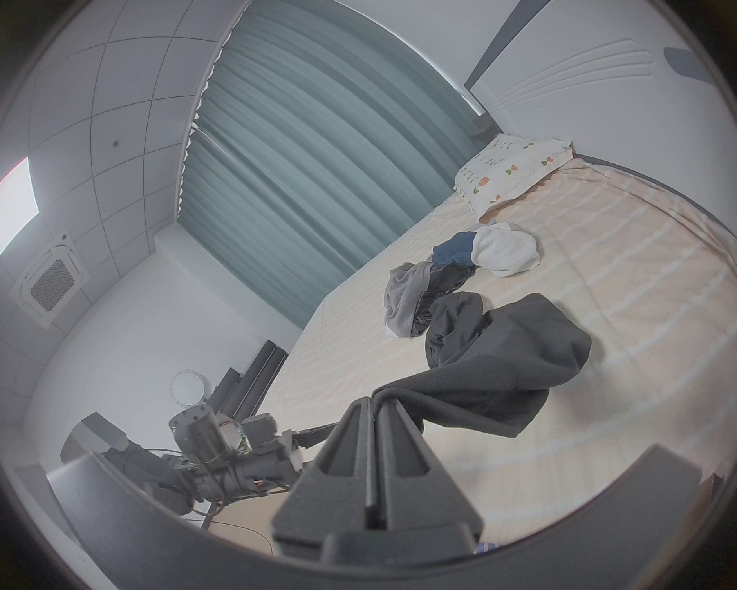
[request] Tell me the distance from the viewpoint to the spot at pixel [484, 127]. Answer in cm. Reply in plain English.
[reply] Measured from the camera, the spot at pixel [484, 127] is 90.9 centimetres away.
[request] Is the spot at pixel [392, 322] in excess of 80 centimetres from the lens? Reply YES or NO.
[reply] NO.
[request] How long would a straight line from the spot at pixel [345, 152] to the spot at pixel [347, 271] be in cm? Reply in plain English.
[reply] distance from the spot at pixel [345, 152] to the spot at pixel [347, 271] is roughly 115.9 centimetres
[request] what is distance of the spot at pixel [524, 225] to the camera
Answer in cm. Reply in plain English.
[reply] The depth of the spot at pixel [524, 225] is 45.9 centimetres.
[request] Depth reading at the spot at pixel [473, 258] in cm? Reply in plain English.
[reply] Judging by eye, the spot at pixel [473, 258] is 45.6 centimetres from the camera.
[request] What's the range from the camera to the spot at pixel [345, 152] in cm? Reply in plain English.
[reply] In this image, the depth of the spot at pixel [345, 152] is roughly 139.1 centimetres.
